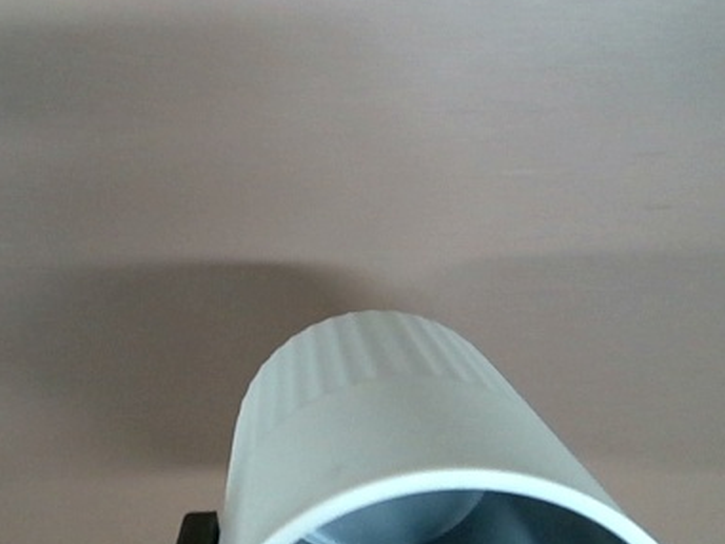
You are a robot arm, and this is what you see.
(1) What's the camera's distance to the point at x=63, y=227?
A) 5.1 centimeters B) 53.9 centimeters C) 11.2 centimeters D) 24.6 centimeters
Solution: D
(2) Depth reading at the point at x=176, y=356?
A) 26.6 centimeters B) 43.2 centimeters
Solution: A
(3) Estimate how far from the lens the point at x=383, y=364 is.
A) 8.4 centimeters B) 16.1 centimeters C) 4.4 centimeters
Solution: B
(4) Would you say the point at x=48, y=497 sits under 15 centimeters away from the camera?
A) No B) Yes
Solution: A
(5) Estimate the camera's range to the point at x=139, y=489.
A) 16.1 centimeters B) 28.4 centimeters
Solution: B
